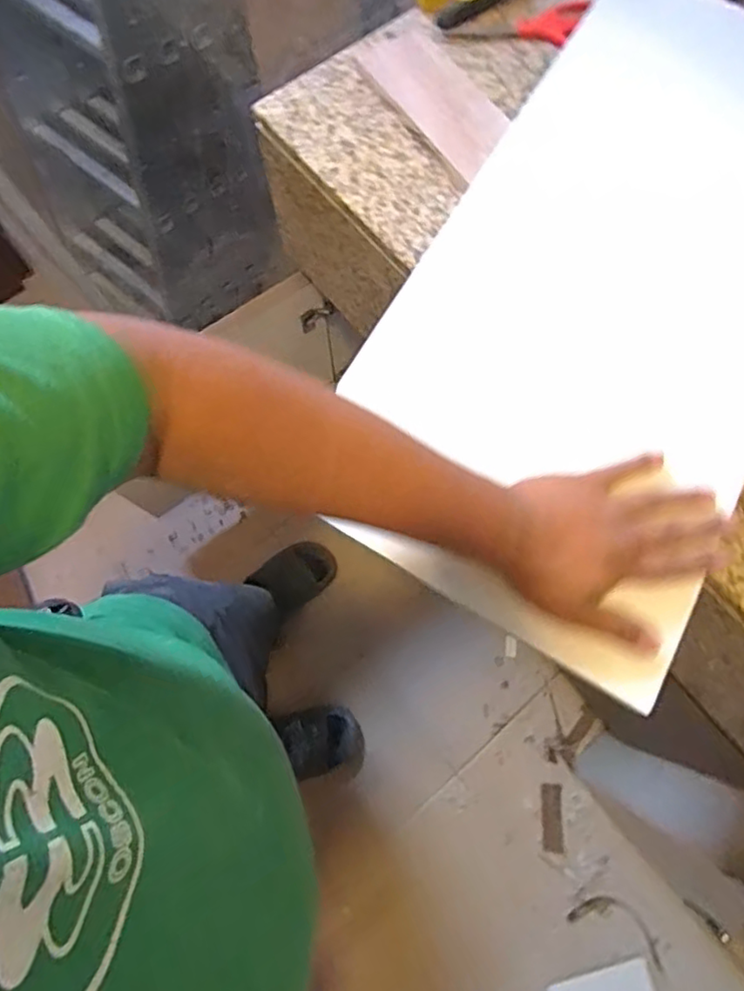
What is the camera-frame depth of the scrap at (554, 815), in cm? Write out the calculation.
Edge pixels: (550, 783), (553, 855)
True size across the view ≈ 14.0 cm
Size in the image = √((553 − 550)² + (855 − 783)²) = 72 px
Focal length ≈ 620 px
Depth = focal length × true size ÷ size in the image = 620 × 14.0 ÷ 72 = 120.6 cm
